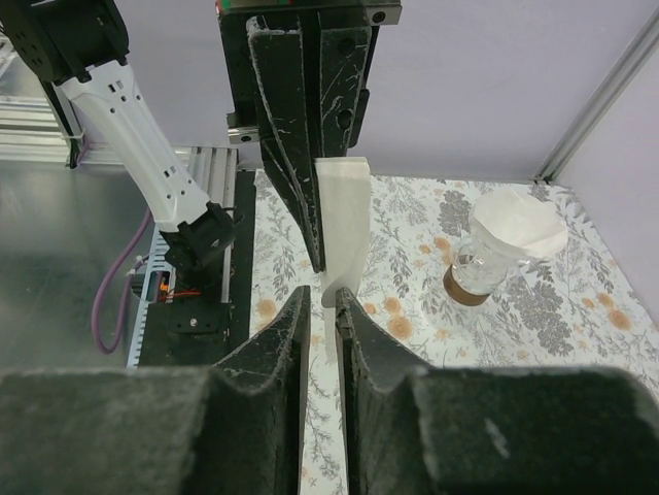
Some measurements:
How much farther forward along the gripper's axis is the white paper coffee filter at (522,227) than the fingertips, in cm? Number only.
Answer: 24.4
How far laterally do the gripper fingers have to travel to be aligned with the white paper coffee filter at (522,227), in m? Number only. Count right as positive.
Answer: +0.241
